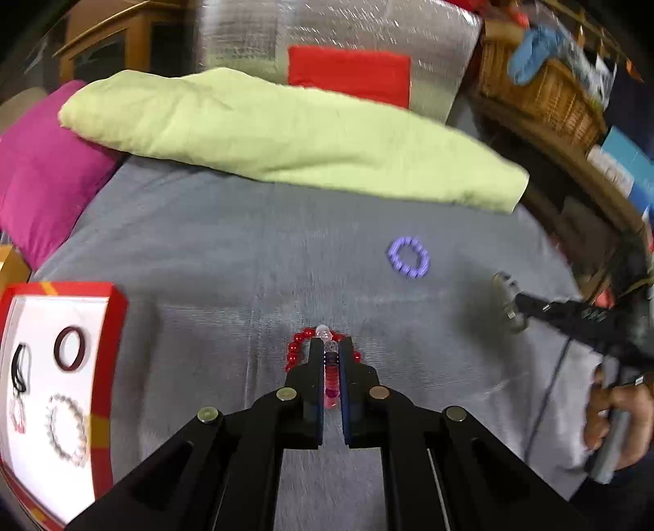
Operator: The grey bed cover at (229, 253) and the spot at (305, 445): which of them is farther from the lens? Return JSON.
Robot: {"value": "grey bed cover at (229, 253)"}
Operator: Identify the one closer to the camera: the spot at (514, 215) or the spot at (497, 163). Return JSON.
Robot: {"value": "spot at (497, 163)"}
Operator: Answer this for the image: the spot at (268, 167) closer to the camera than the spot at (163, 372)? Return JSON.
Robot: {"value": false}
